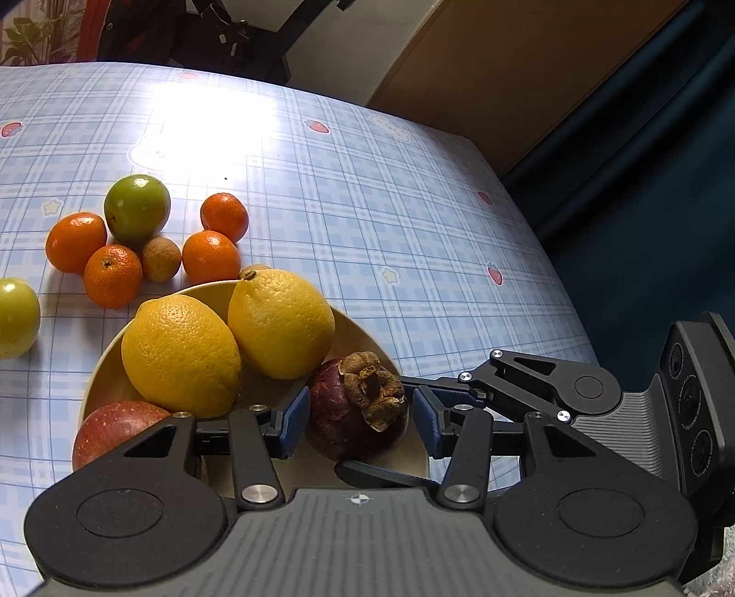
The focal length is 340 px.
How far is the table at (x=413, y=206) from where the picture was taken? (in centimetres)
32.2 cm or so.

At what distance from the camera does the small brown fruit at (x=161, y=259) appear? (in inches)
About 6.2 in from the camera.

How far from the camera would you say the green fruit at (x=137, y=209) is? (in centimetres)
15.0 cm or so.

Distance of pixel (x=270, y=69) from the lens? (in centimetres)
It's 78.2 cm away.

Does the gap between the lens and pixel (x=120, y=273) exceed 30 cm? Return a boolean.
False

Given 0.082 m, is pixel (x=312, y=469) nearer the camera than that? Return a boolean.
False

